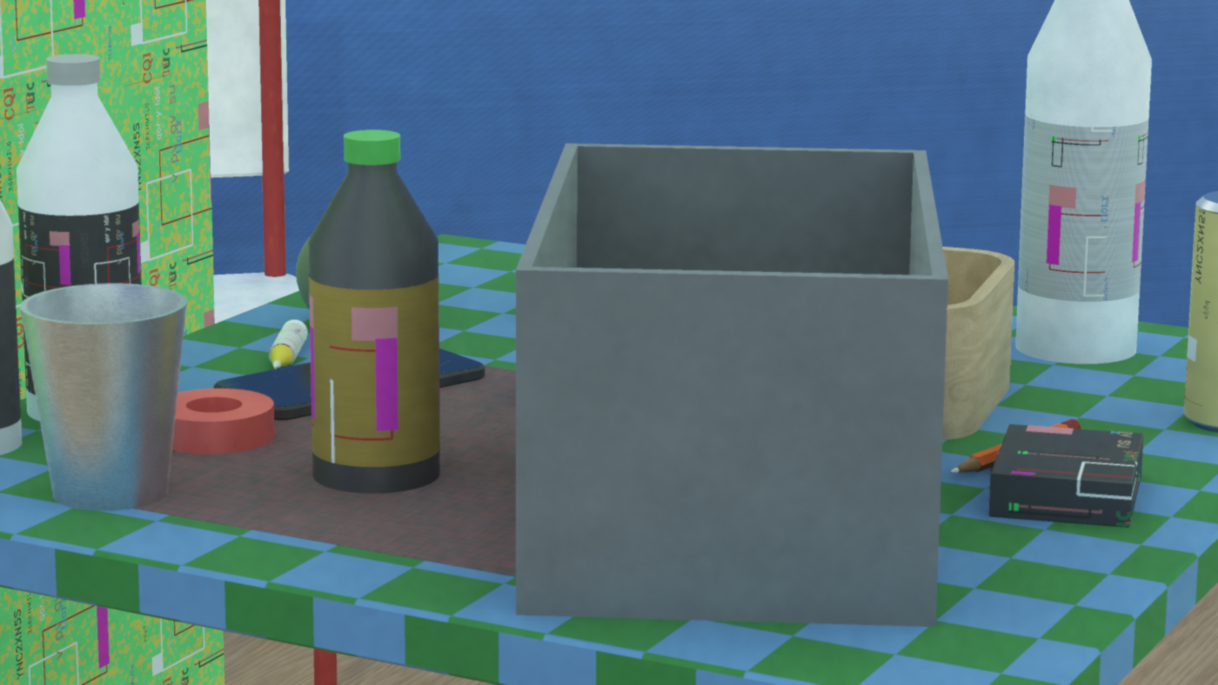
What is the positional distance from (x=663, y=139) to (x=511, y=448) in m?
2.75

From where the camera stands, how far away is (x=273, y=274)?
400.0 centimetres

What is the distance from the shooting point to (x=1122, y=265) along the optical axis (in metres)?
1.92

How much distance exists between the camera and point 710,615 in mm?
1479

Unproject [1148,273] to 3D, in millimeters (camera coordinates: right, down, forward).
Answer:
(820, -105, 4711)

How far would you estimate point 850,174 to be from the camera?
5.634 feet

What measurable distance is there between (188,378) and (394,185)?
29.6 centimetres

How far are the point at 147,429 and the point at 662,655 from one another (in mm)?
344

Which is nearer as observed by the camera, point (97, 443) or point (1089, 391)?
point (97, 443)

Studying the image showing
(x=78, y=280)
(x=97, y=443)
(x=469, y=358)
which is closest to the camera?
(x=97, y=443)

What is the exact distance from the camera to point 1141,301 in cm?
472.0

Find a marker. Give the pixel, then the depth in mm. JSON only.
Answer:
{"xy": [288, 344], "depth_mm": 1905}

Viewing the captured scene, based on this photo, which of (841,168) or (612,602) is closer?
(612,602)

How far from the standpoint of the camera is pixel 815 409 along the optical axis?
144.9cm

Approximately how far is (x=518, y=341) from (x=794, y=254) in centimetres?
32.1

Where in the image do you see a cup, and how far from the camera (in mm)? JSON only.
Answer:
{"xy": [106, 389], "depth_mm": 1609}

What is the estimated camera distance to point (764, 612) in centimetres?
147.7

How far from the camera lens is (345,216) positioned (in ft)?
5.38

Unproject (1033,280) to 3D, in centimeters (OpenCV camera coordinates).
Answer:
(26.5, -3.9, 193.6)
